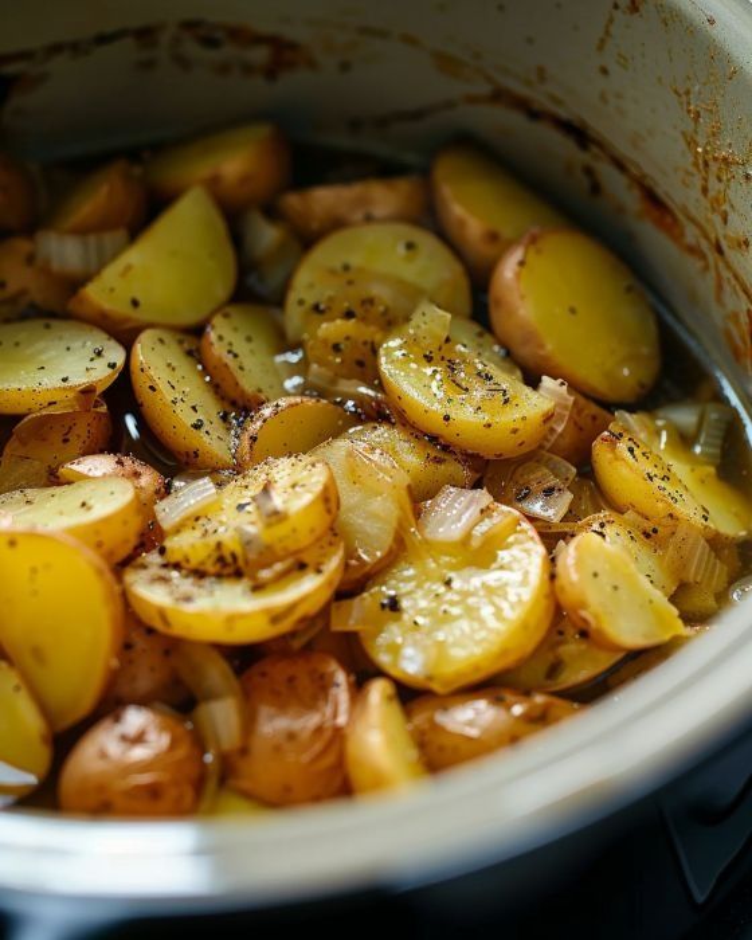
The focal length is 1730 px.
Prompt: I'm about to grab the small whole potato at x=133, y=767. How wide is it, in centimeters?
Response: 3.3cm.

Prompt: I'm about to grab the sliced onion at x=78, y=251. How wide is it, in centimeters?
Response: 1.4cm.

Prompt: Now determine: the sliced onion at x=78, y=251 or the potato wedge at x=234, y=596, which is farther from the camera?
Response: The sliced onion.

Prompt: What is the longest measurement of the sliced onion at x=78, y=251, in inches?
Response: 1.1in.

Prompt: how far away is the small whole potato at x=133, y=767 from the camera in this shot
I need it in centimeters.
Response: 38.9cm.

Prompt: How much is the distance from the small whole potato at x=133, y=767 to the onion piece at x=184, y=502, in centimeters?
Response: 8.0cm.

